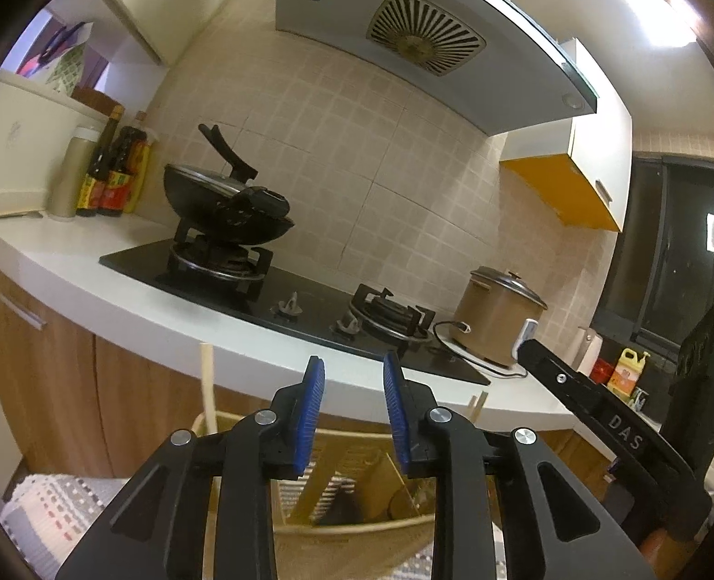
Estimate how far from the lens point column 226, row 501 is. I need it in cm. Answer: 4.6 cm
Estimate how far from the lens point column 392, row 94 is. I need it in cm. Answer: 78.0 cm
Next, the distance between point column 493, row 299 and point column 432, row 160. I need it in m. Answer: 0.511 m
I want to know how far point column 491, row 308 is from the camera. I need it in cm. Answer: 71.9 cm
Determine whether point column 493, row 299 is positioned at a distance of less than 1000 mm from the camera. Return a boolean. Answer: True
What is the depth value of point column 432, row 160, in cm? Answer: 87.4 cm
